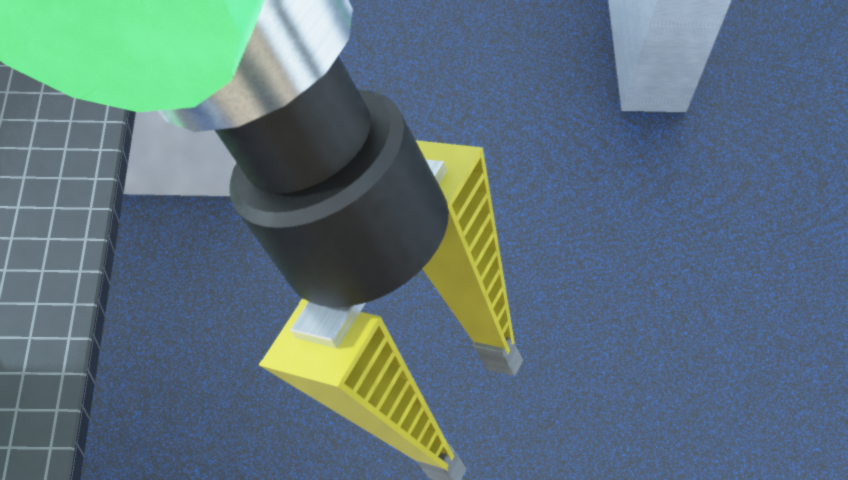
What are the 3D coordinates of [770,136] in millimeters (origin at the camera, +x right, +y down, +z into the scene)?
(596, -178, 1959)

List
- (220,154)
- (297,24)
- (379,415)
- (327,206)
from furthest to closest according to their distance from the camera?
(220,154) → (379,415) → (327,206) → (297,24)

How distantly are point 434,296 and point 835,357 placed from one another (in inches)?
24.51

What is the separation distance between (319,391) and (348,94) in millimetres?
117

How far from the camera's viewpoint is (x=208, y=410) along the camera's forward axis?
1.66 meters

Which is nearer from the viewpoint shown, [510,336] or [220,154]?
[510,336]

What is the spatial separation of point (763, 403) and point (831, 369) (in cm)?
12.8

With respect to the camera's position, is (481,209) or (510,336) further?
(510,336)

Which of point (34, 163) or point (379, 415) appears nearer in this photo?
point (379, 415)

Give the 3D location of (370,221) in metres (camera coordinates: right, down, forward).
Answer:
(-0.018, -0.006, 0.391)

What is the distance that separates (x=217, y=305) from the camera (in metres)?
1.74

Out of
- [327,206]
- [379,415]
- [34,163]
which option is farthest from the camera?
[34,163]

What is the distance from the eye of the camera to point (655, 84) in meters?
1.91

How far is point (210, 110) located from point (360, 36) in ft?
5.62

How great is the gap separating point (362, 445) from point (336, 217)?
1293 mm

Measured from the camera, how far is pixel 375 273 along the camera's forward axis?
40.5cm

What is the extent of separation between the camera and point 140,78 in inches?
12.86

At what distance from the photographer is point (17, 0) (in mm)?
310

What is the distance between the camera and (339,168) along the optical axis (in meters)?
0.39

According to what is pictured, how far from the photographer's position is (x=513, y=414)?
1675mm

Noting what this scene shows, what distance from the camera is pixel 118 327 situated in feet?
5.63

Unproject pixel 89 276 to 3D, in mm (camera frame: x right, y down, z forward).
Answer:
(-244, 27, 832)
